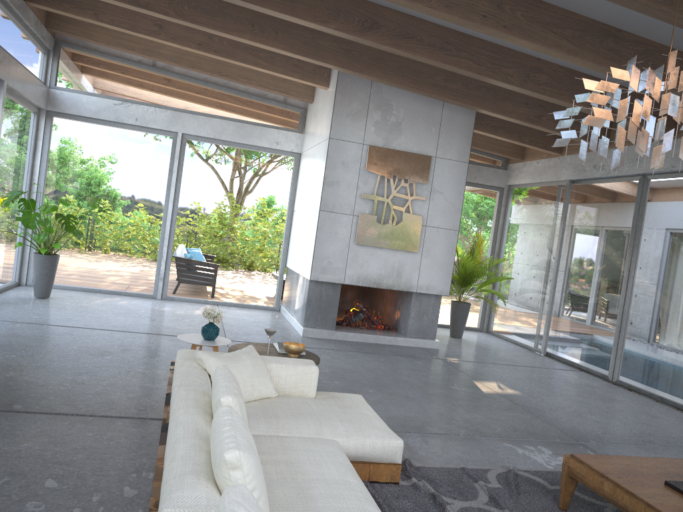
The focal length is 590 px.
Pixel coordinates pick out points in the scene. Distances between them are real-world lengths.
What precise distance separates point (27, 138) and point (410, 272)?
5852 mm

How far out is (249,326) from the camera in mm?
8172

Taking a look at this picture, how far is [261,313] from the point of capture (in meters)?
9.52

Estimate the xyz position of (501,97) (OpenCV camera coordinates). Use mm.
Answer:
(2103, -2076, 7753)

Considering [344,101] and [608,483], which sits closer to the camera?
[608,483]

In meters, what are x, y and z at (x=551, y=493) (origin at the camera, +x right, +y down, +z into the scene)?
(1.32, 1.50, 3.72)

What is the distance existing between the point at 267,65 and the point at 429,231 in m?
3.19

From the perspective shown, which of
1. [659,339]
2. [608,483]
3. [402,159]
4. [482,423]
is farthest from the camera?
[402,159]

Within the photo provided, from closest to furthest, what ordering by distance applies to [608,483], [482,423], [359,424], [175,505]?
[175,505]
[608,483]
[359,424]
[482,423]

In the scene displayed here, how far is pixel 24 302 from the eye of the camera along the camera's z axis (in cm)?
766

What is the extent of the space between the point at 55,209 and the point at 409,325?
196 inches

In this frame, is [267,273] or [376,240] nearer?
[376,240]

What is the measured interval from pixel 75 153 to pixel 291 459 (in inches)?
305

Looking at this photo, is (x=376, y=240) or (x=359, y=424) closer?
(x=359, y=424)

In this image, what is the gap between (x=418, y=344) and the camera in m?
8.38

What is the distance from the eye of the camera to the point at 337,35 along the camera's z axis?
6107 mm

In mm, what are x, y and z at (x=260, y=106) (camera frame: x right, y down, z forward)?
(-1331, -2459, 9715)

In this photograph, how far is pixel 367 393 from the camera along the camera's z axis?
18.2 feet

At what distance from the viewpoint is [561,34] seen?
530cm

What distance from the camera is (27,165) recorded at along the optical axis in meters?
8.74

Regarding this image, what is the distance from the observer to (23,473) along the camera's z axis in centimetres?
304

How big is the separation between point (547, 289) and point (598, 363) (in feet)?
5.11

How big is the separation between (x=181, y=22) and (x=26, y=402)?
181 inches
